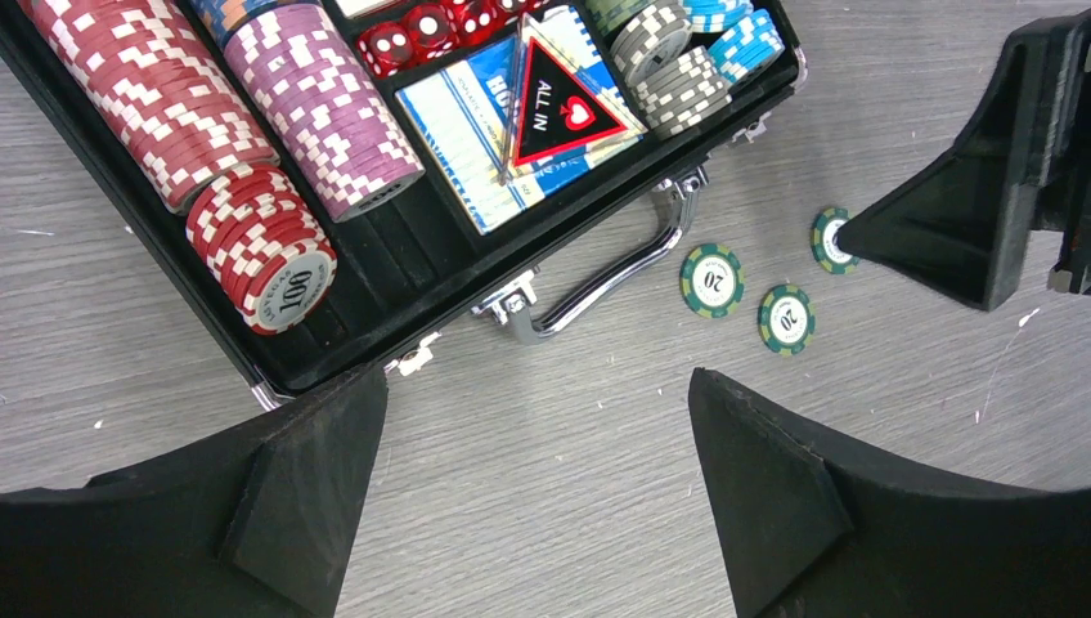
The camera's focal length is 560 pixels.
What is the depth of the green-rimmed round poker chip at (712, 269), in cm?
29.5
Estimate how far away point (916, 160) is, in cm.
36.0
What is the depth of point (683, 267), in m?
0.291
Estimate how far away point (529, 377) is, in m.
0.261
